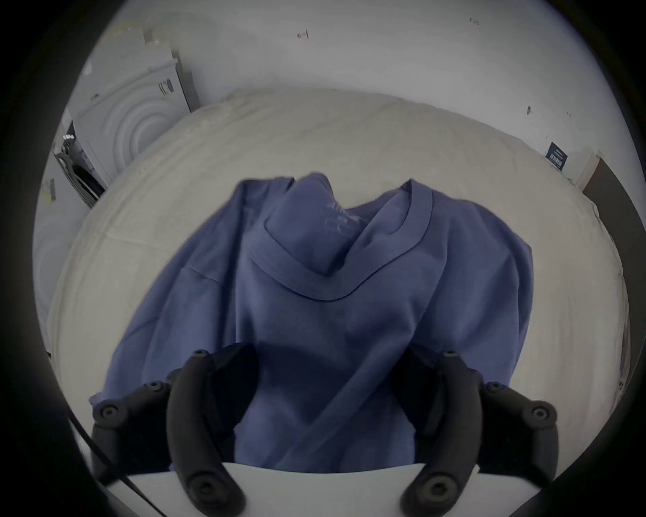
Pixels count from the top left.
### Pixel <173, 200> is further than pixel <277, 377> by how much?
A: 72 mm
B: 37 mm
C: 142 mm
A

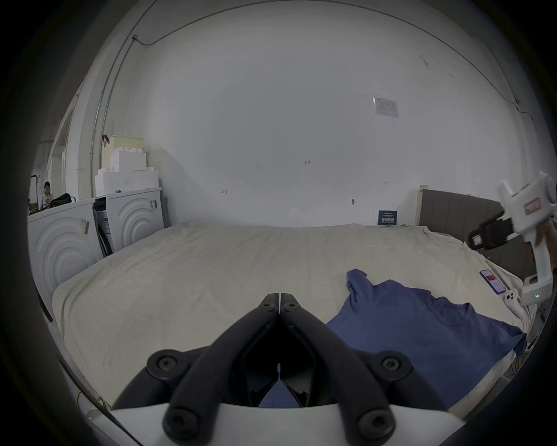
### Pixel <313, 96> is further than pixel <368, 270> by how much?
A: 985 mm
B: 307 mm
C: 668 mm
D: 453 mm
D

